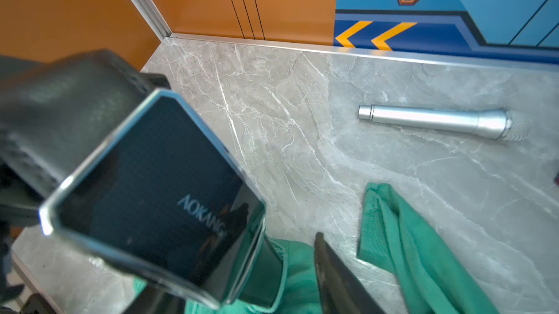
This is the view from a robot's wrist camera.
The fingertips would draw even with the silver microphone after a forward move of 9.3 inches.
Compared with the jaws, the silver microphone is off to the right.
